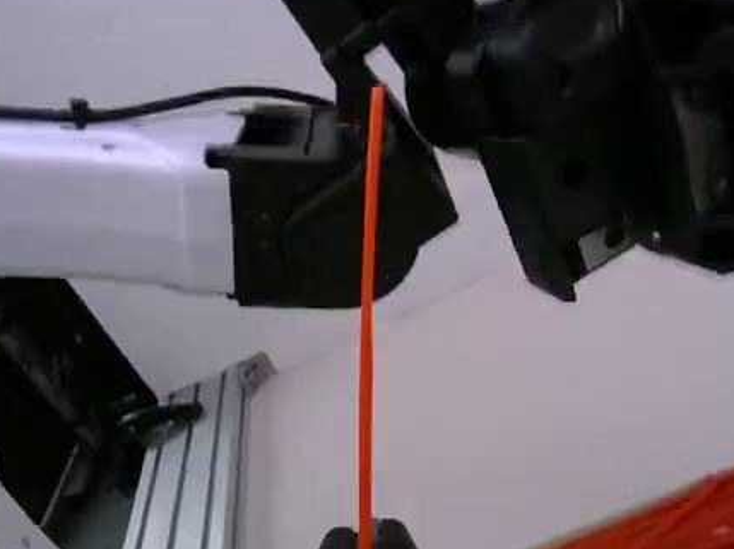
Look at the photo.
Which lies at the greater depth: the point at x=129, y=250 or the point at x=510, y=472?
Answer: point at x=510, y=472
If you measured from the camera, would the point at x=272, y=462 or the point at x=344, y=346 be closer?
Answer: point at x=272, y=462
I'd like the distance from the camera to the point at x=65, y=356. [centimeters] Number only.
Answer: 204.7
